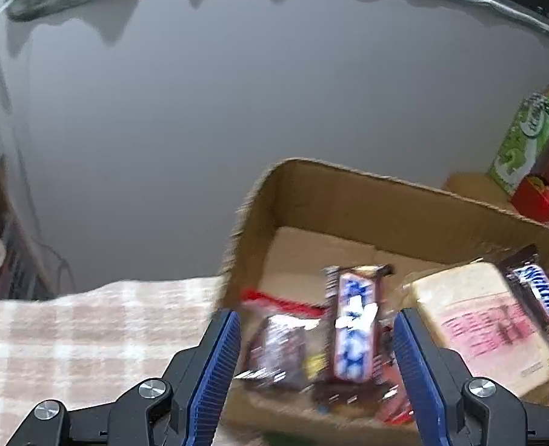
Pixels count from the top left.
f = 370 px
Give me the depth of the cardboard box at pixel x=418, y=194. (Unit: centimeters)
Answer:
Roughly 25.4cm
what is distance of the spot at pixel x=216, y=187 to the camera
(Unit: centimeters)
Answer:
Roughly 70.5cm
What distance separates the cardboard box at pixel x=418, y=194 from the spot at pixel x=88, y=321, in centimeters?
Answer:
Roughly 24.3cm
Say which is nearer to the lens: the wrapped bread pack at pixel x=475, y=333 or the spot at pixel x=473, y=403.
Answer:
The spot at pixel x=473, y=403
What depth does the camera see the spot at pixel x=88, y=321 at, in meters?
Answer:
Roughly 0.213m
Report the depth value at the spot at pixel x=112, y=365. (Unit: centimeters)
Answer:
Roughly 19.7cm
